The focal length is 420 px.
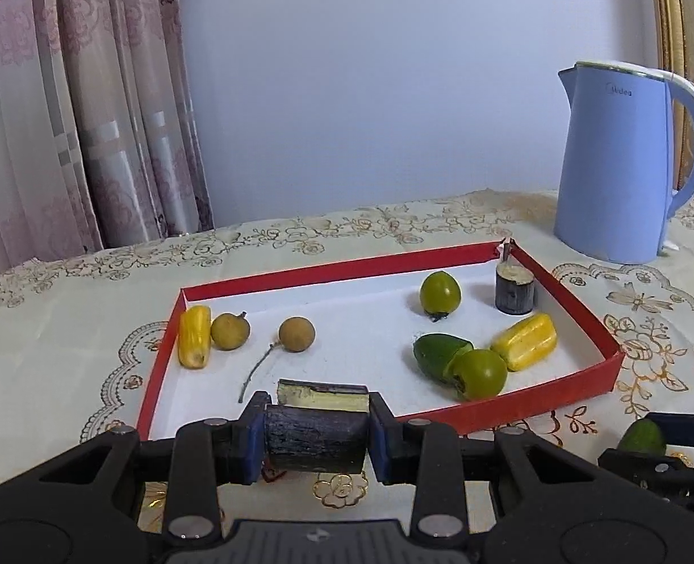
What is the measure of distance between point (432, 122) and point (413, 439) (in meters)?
1.10

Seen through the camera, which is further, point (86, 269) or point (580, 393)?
point (86, 269)

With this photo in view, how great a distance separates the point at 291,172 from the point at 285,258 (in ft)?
2.63

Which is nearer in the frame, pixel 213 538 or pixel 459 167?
pixel 213 538

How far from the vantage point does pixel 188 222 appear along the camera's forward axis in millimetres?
1069

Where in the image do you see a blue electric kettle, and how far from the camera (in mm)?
(622,167), 394 mm

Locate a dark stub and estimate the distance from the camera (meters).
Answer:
(514, 292), 0.338 meters

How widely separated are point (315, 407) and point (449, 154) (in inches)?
42.65

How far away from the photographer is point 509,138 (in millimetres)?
1033

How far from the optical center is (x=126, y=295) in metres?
0.43

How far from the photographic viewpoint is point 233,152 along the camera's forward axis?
121.3 centimetres

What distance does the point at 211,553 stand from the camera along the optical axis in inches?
2.01

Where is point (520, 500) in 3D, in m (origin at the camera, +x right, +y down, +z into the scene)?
(0.032, 0.039, 0.065)

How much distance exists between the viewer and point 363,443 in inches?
5.02

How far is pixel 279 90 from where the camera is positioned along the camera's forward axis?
1.11 meters

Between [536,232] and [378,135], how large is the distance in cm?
71.2

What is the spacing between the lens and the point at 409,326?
346mm

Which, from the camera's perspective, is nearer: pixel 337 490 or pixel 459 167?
pixel 337 490

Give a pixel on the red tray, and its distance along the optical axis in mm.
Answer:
(519,408), 236 mm

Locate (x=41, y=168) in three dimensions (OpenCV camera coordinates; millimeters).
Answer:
(-585, -228, 648)

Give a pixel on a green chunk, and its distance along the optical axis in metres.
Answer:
(437, 354), 0.275 metres
